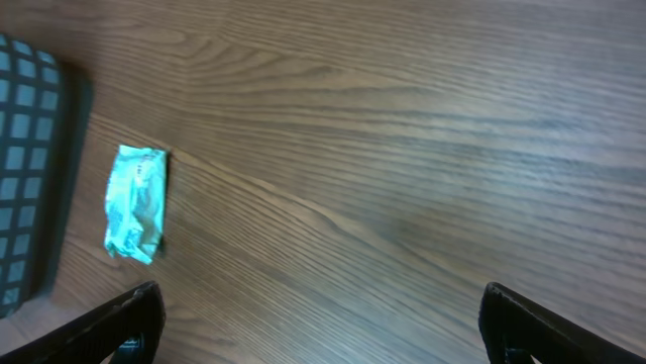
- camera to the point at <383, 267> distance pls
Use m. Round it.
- Roughly 0.27 m
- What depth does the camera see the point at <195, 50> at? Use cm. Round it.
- Roughly 35 cm
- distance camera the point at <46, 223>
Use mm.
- Roughly 418 mm
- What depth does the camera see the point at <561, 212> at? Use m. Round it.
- Roughly 0.22 m
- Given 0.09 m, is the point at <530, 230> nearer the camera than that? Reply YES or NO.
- NO
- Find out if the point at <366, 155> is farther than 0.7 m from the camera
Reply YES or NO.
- NO
